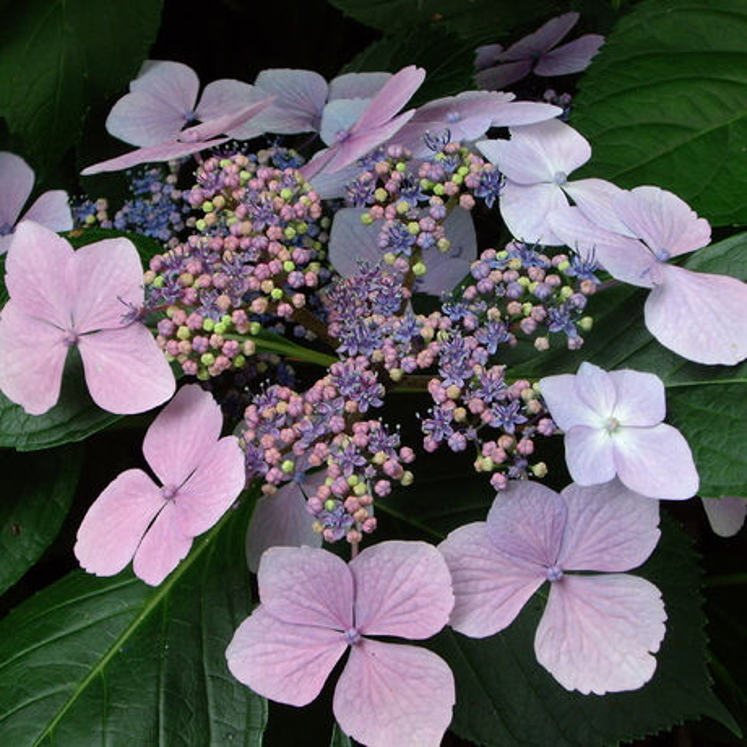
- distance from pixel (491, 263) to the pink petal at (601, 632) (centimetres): 7
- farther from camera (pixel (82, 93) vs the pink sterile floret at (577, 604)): pixel (82, 93)
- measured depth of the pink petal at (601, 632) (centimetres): 29
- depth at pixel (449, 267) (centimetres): 36
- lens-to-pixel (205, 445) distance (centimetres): 31
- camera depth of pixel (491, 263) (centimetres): 30
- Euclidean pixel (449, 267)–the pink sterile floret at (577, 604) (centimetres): 9
